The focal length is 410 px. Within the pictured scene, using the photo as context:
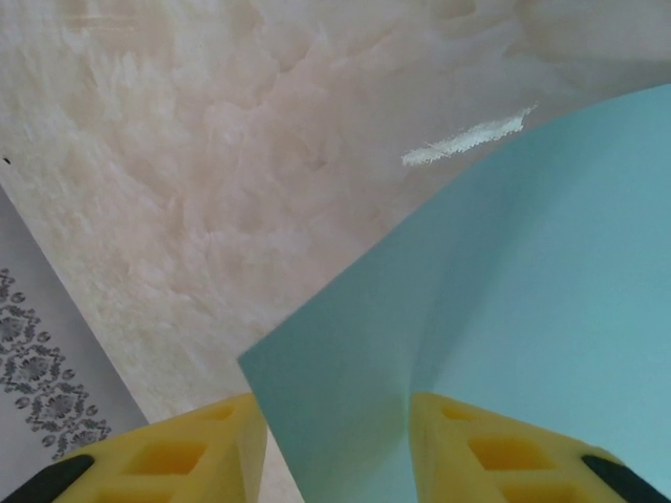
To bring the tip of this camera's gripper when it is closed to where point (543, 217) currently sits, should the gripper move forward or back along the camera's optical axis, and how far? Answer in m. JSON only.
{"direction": "forward", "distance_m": 0.045}

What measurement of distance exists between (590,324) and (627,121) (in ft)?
0.236

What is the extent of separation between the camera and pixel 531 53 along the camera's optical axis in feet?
0.418

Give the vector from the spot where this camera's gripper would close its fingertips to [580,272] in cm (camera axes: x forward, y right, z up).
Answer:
(4.8, 8.4, 2.9)

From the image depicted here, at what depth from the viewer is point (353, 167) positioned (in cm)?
18.4

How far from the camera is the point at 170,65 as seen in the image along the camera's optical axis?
0.225 metres

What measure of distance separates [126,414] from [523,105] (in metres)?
0.619

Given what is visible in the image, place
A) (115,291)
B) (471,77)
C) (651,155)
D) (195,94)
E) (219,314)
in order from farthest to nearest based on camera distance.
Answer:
(115,291)
(219,314)
(195,94)
(471,77)
(651,155)

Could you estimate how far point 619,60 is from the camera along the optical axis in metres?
0.116

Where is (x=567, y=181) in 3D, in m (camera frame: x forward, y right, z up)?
(0.132, 0.075, 0.024)

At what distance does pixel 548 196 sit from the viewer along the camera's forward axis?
0.136m

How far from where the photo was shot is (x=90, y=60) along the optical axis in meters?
0.267

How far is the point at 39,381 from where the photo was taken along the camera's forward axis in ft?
1.691

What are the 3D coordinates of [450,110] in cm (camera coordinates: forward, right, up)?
(14.9, 4.1, 5.3)

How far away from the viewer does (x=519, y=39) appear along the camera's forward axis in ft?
0.418

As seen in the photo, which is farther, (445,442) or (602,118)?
(602,118)

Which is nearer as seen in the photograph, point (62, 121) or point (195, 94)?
point (195, 94)

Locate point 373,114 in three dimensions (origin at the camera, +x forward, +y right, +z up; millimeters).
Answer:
(167, 15, 57)

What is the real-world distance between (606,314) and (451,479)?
11.5 centimetres

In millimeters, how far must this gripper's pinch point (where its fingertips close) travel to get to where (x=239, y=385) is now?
273

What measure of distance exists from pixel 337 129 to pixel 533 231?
3.58 inches

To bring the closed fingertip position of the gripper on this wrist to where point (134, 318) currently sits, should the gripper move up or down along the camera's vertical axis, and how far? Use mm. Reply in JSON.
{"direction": "down", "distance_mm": 28}

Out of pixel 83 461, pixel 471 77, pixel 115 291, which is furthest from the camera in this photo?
pixel 115 291

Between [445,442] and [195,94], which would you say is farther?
[195,94]

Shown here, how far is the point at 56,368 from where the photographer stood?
52.8 cm

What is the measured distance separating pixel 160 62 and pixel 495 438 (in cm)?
24.4

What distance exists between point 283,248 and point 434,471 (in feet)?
0.577
